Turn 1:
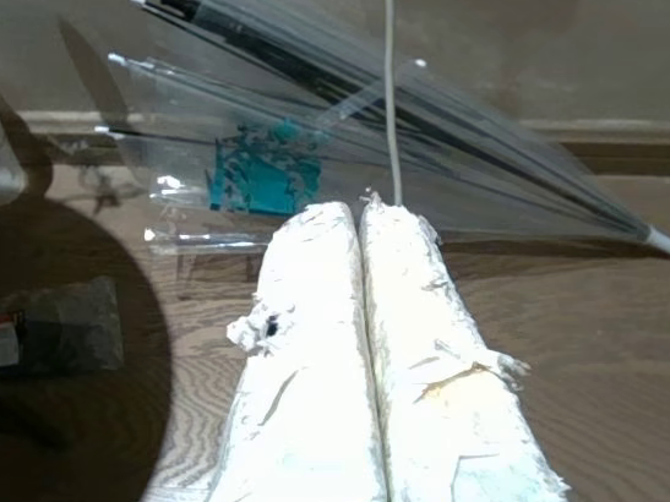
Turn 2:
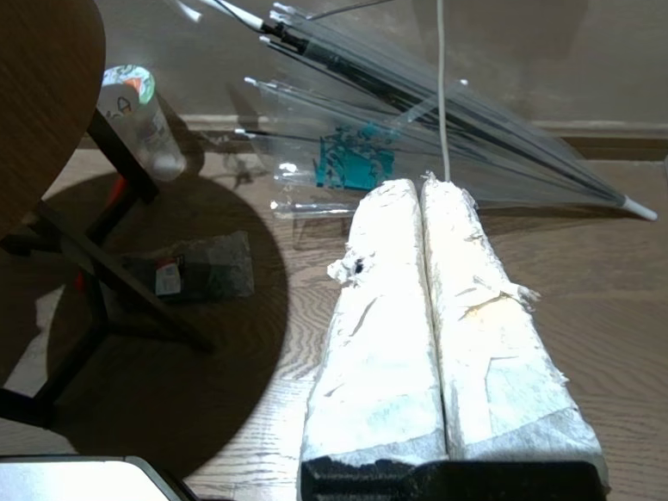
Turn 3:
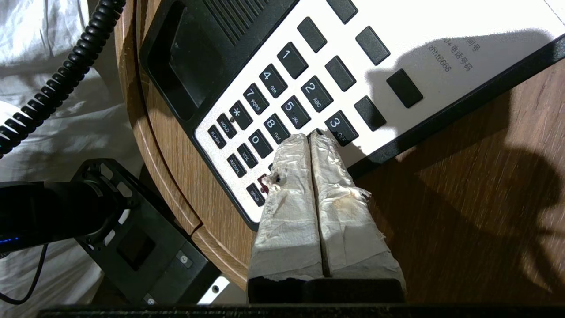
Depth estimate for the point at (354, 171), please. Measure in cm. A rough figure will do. 14
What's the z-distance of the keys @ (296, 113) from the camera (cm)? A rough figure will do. 14
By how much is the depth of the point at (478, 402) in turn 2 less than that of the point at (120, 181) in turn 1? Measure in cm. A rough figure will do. 83
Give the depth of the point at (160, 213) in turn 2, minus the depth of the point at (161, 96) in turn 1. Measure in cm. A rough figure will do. 19
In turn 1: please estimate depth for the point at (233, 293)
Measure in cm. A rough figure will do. 82
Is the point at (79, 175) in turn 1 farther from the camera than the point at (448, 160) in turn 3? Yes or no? yes
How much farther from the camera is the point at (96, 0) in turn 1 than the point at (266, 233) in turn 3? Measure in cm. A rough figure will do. 62
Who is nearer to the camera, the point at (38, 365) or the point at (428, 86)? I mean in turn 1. point at (428, 86)
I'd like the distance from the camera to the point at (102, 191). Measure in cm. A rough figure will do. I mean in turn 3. 44
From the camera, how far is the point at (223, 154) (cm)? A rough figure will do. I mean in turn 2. 93
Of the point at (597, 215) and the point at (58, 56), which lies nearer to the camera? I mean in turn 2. point at (58, 56)
